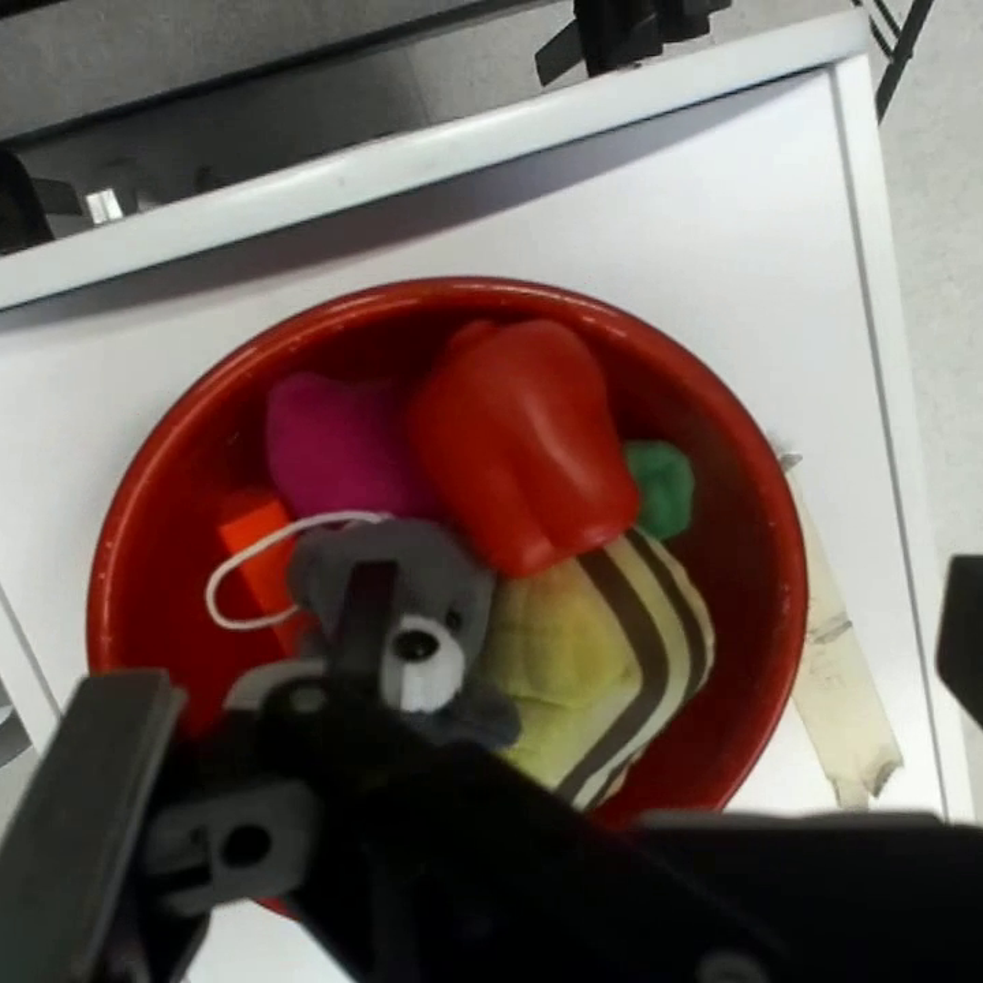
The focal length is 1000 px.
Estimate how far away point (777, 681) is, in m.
0.235
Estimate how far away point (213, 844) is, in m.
0.114
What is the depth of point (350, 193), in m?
0.193
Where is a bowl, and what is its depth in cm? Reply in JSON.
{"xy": [757, 589], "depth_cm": 23.5}
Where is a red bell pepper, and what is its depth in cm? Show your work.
Pixel: (526, 445)
Endpoints: (484, 333), (556, 564)
Apparent size = sqrt((556 - 484)^2 + (564 - 333)^2) = 242 px
Physical size ≈ 4.7 cm
Depth = focal length * physical size / apparent size = 1000 * 4.7 / 242 = 19.4 cm
